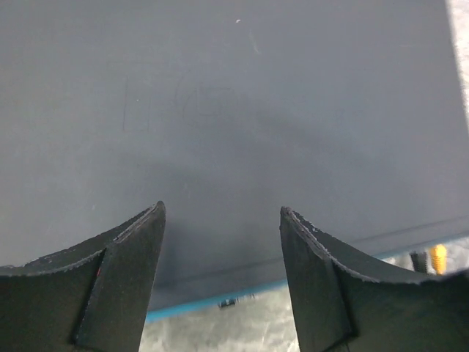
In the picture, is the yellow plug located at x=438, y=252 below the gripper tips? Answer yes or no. Yes
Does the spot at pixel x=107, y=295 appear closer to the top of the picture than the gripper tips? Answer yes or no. No
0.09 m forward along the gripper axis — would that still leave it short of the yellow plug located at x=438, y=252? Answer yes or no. No
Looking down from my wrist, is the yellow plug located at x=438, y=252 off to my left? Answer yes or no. No
